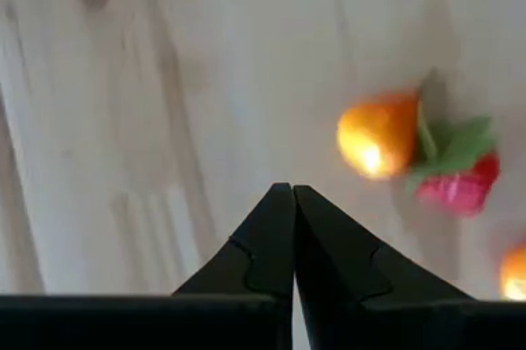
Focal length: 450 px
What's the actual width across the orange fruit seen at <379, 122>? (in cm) 3.0 cm.
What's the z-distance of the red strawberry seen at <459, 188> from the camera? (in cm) 16.4 cm.
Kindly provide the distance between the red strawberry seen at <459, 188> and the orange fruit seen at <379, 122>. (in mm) 38 mm.
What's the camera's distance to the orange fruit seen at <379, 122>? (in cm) 16.9 cm.
